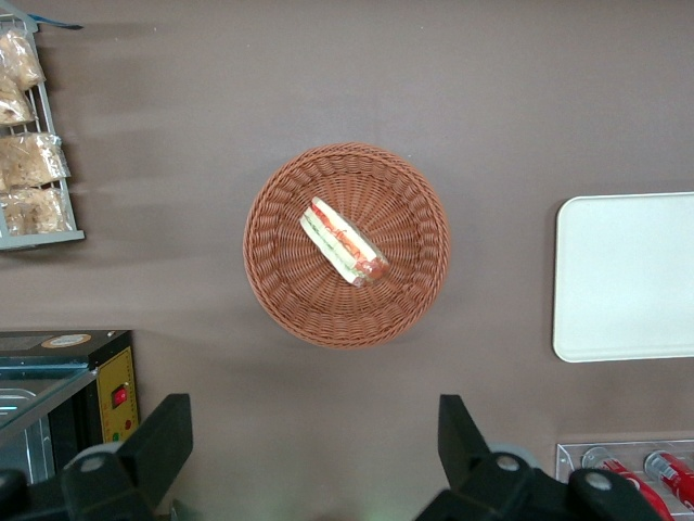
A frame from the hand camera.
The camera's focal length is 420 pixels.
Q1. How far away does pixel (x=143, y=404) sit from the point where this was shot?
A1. about 667 millimetres

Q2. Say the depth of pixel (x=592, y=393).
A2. about 679 millimetres

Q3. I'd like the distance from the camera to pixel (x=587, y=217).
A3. about 628 millimetres

